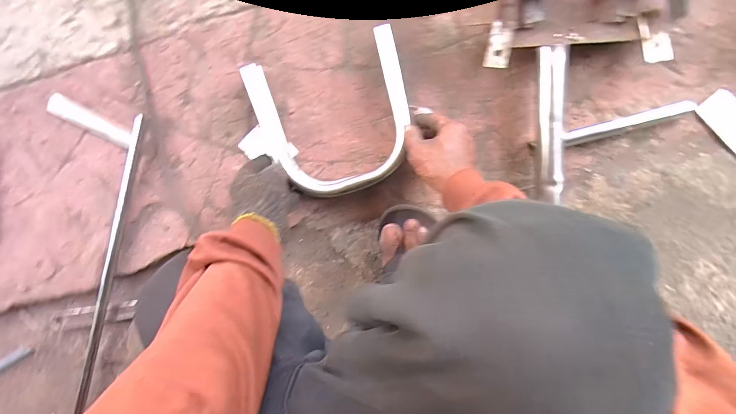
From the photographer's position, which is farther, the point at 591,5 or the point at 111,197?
the point at 111,197

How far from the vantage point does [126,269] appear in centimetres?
58.6

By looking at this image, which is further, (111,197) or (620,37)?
(111,197)

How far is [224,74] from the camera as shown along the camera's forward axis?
537mm

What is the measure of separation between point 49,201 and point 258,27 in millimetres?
451

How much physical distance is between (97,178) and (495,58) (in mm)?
637

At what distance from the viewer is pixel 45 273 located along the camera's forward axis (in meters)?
0.60

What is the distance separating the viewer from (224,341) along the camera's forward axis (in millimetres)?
268

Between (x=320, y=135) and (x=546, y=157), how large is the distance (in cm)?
32.5

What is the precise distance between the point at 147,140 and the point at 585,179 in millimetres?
665

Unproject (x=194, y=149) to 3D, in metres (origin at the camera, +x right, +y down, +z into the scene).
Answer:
(-0.276, -0.091, 0.556)

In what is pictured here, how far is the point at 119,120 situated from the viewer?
54.6cm

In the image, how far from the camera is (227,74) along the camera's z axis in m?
0.54

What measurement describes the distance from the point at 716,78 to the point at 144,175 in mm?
842

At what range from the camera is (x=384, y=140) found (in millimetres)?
536

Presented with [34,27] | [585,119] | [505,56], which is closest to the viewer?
[505,56]

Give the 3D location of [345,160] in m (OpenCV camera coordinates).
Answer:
(-0.035, -0.073, 0.546)

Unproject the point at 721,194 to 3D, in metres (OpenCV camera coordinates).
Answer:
(0.495, -0.018, 0.492)

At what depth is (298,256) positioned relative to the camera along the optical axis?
577 mm

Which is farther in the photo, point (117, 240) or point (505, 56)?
point (117, 240)

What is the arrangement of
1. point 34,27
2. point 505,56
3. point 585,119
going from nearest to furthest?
point 505,56
point 585,119
point 34,27

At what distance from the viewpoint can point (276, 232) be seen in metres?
0.40

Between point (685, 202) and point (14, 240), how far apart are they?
105.6 centimetres
